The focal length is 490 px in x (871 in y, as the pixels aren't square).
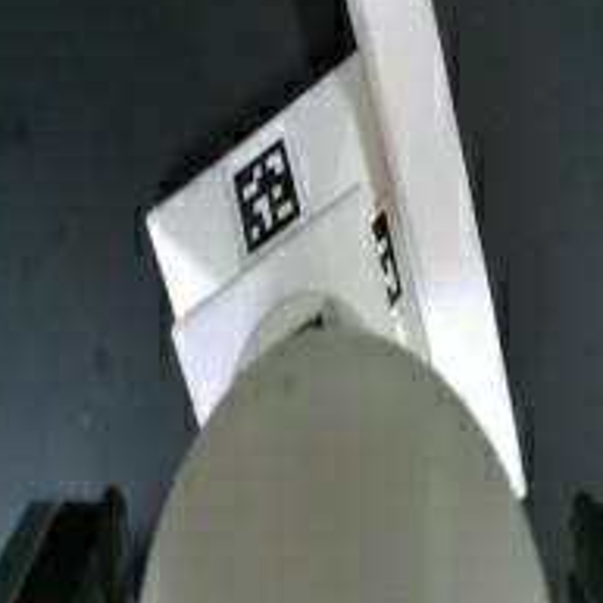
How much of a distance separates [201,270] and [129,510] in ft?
0.237

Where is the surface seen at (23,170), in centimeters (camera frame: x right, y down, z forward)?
(-10.4, -2.8, 18.7)

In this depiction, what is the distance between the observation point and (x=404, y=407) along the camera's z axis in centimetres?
7.1

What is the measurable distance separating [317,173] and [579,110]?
0.352 ft

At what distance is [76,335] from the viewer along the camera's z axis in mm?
196

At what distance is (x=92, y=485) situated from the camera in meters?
0.206

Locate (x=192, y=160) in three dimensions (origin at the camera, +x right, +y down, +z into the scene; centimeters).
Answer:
(-4.2, -3.0, 18.8)

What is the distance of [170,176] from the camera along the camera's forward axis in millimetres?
189

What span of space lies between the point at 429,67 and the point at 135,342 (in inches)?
4.93

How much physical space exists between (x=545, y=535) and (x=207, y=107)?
177mm

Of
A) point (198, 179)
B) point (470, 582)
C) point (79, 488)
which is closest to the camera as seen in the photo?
point (470, 582)

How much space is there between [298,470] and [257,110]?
129 mm

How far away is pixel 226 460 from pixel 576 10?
7.06 inches

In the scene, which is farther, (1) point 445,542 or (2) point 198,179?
(2) point 198,179

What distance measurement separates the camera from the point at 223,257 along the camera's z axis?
17.4 cm

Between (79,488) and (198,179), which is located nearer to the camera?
(198,179)

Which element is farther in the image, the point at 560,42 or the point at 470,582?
the point at 560,42

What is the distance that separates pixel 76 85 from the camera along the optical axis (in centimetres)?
18.3

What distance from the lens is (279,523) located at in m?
0.071

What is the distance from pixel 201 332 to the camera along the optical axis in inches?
5.32

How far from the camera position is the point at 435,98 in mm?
159

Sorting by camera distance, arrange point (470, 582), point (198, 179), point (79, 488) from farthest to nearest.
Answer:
1. point (79, 488)
2. point (198, 179)
3. point (470, 582)

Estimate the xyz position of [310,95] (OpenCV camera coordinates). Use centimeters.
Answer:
(0.3, -4.2, 17.7)
